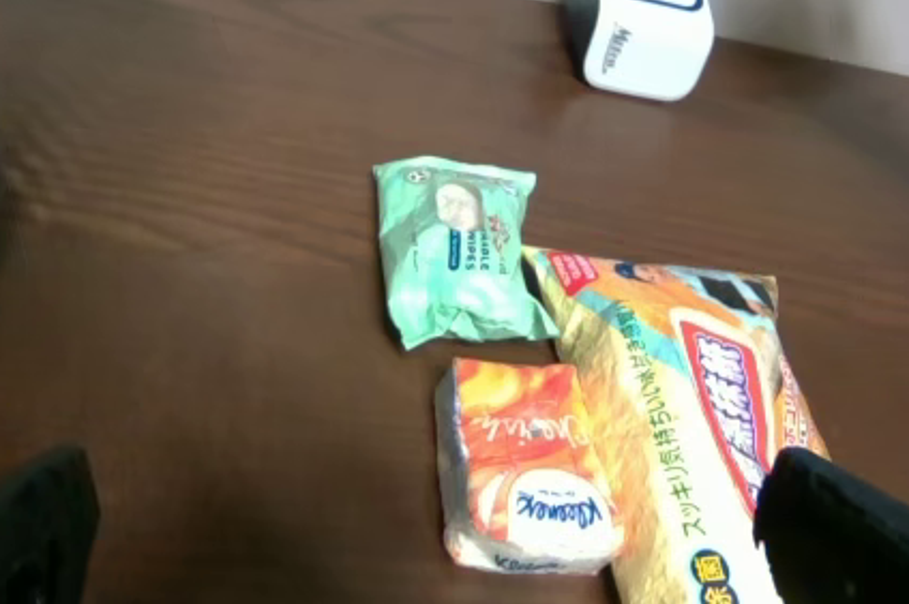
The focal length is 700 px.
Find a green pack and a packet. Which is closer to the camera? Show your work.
Green pack: pixel (453, 206), depth ≈ 31.7 cm
Packet: pixel (530, 510), depth ≈ 22.6 cm
Comparison: 22.6 < 31.7
Closer to the camera: packet
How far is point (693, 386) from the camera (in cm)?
24.7
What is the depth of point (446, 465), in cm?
25.0
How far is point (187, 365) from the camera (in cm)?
26.4
